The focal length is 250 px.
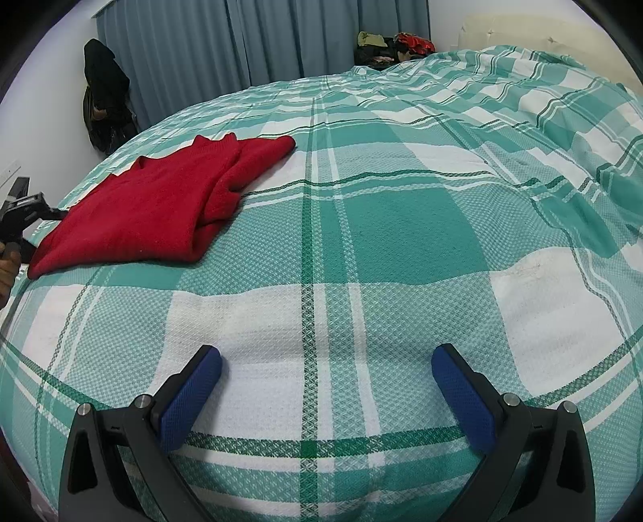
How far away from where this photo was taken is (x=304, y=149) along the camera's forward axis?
0.767ft

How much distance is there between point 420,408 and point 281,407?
0.045 meters

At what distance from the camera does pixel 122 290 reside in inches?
4.69

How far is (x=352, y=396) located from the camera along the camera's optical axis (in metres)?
0.072

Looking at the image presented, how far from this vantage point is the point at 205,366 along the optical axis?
0.254 ft

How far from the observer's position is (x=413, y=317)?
0.088 m

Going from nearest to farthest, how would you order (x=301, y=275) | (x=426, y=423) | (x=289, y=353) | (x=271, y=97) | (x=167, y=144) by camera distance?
(x=426, y=423), (x=289, y=353), (x=301, y=275), (x=167, y=144), (x=271, y=97)

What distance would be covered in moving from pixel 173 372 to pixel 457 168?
0.232 m

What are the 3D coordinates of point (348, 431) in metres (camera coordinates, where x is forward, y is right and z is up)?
(0.065, 0.007, -0.047)

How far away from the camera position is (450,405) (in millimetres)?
67

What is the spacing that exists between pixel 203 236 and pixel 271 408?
114mm

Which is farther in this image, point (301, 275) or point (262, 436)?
point (301, 275)

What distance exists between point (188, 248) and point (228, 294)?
0.158ft

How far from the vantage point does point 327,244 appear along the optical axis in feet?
0.403

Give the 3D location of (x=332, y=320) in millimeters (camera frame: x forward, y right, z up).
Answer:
(92, 3, -17)

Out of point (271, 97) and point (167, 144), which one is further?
point (271, 97)

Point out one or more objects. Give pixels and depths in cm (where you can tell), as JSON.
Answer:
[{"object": "red knitted garment", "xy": [152, 200]}, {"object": "green-and-white checked bed cover", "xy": [402, 221], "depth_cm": 12.9}, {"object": "cream headboard", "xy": [522, 28]}]

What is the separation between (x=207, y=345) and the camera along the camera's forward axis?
0.284ft
